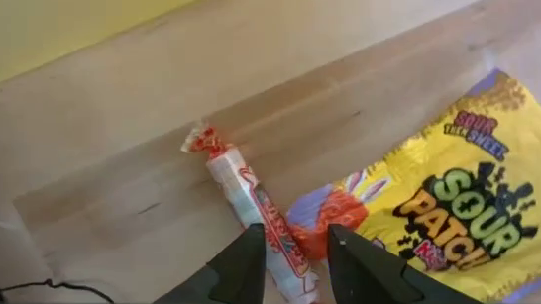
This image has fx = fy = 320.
Prompt: With the photo rotated by one half turn, is the pinkish twisted roll at pixel 263,220 to the right or left of the yellow packet at pixel 448,215?
Response: Right

Prompt: Which direction, left or right in the image, do you nudge the yellow packet at pixel 448,215 to move it farther from the pinkish twisted roll at pixel 263,220?
Response: Right

